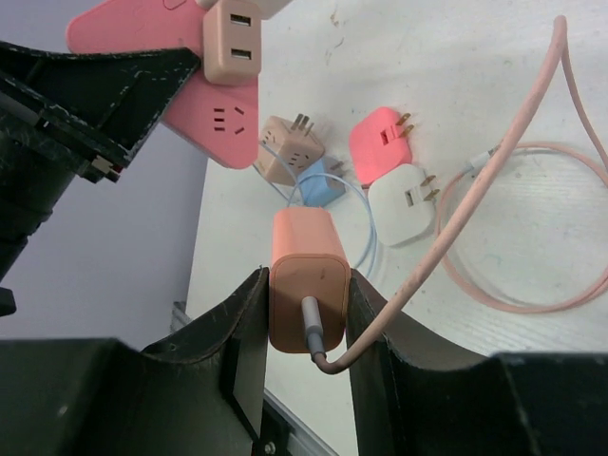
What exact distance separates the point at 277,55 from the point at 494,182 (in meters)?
0.375

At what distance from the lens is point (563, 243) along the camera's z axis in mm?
238

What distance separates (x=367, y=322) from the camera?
9.4 centimetres

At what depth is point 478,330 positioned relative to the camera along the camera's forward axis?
0.276 meters

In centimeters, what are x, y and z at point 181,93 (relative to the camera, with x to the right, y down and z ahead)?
(-8.4, -9.1, 24.1)

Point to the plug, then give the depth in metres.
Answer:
[306,257], 0.124 metres

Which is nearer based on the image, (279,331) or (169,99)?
(279,331)

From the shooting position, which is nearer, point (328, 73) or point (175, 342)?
point (175, 342)

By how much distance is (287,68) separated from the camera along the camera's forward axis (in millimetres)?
501

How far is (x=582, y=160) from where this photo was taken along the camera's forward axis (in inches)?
9.21

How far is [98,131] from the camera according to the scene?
0.203 meters

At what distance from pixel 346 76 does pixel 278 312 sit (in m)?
0.350

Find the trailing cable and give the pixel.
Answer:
[432, 257]

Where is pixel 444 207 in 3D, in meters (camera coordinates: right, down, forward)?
(0.109, -0.022, 0.306)

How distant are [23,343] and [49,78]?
220 mm

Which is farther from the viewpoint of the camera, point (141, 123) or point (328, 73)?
point (328, 73)

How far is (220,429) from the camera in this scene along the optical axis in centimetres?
7.0

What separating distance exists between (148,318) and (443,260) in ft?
1.925

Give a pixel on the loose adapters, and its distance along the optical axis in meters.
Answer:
(380, 144), 0.344 meters

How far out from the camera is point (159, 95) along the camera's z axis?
0.226 metres
